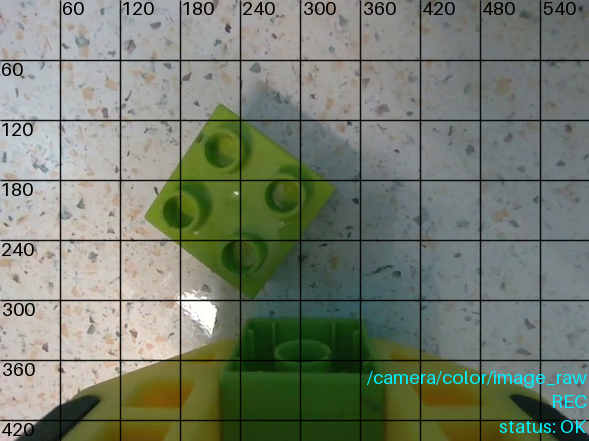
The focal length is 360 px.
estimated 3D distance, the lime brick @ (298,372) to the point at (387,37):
8 cm.
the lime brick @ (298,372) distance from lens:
7 cm.
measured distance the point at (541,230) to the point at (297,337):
7 cm.
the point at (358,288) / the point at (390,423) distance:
4 cm.
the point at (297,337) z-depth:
9 cm.
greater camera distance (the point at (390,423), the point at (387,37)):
The point at (387,37).
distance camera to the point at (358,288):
10 cm.
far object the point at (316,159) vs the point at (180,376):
The point at (316,159).
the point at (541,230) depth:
9 cm.
